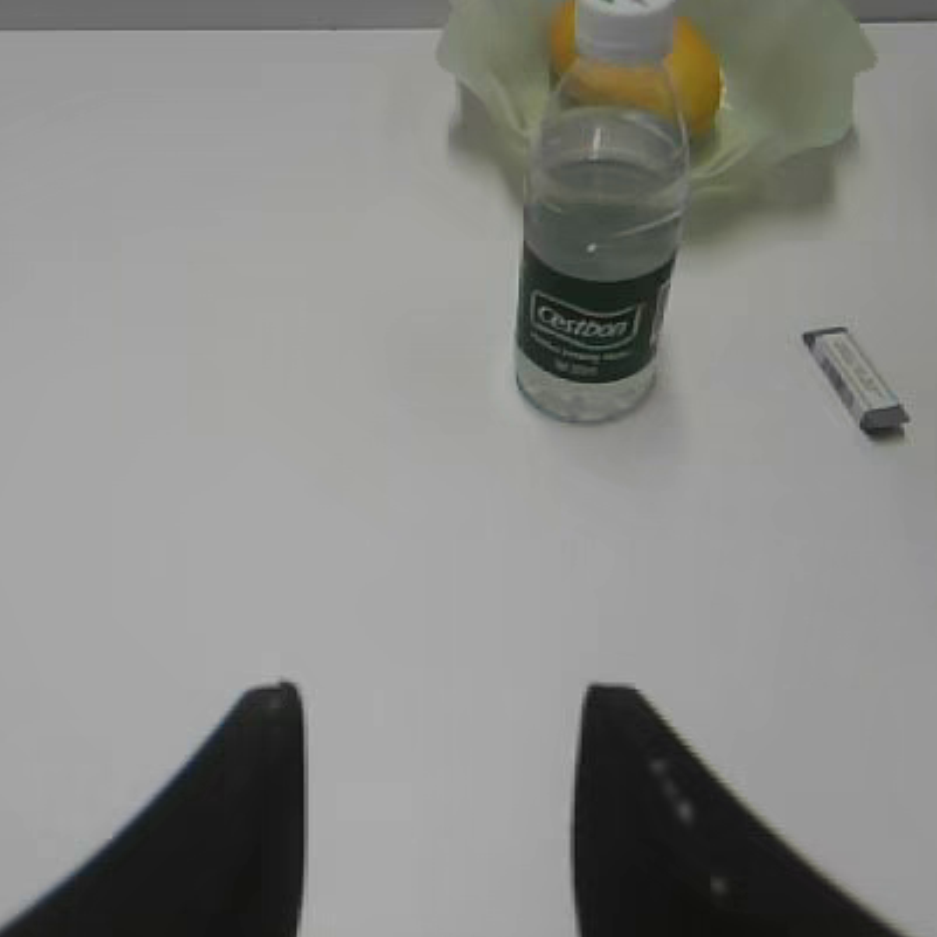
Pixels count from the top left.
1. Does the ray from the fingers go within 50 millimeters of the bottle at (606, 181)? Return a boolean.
False
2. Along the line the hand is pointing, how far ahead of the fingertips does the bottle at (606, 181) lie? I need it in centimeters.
30.1 centimeters
